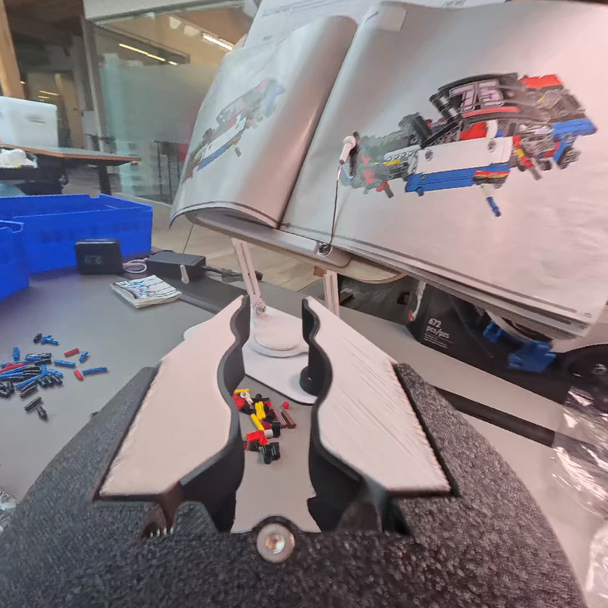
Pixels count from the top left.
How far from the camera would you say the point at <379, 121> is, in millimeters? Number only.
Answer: 289
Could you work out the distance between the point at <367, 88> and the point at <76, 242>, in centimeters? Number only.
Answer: 55.0
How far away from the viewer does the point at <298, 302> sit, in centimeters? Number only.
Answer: 59.5
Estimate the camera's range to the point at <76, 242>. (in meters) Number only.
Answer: 0.575
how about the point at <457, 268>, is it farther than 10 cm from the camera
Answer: yes
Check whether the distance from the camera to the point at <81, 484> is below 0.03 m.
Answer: no
